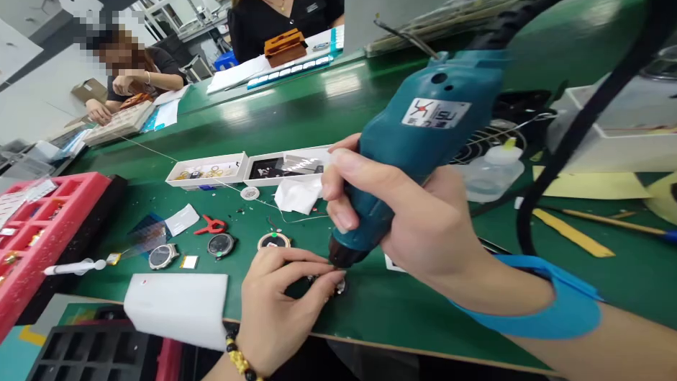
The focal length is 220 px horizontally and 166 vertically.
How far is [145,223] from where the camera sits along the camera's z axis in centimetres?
35.7

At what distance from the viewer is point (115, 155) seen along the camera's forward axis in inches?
27.15

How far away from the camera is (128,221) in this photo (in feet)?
1.193

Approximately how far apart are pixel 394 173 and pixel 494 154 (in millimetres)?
175

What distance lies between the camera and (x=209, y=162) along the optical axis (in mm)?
411

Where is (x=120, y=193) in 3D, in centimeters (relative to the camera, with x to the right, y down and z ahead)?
(-49.5, 1.7, 38.9)

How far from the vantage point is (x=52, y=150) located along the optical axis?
58.3cm

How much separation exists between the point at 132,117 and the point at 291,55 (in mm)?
653

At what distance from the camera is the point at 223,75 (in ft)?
2.538

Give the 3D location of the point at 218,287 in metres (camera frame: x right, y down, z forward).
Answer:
(-0.149, 0.173, 0.272)

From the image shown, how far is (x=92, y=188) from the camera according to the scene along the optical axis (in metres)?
0.290

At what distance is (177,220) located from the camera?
35.0 cm

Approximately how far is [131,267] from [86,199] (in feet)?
0.624

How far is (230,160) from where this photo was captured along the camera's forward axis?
0.412 meters

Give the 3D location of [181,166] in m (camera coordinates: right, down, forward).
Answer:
(-0.319, -0.066, 0.399)
